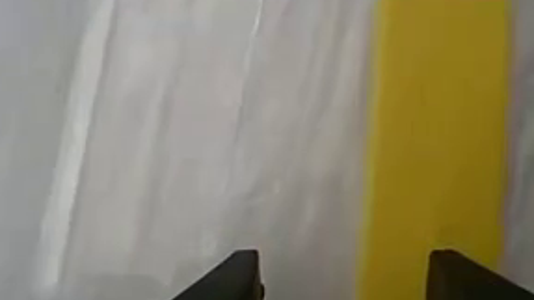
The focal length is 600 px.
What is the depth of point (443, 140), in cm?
11.7
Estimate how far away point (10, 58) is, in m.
0.132
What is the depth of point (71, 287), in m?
0.127
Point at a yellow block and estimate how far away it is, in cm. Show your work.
Position in the image: (441, 27)
Edge pixels: (367, 179), (503, 188)
Size in pixels = sqrt((503 - 367)**2 + (188 - 179)**2) = 136 px
True size ~ 2.6 cm
Distance = focal length * true size / size in pixels = 600 * 2.6 / 136 = 11.5 cm
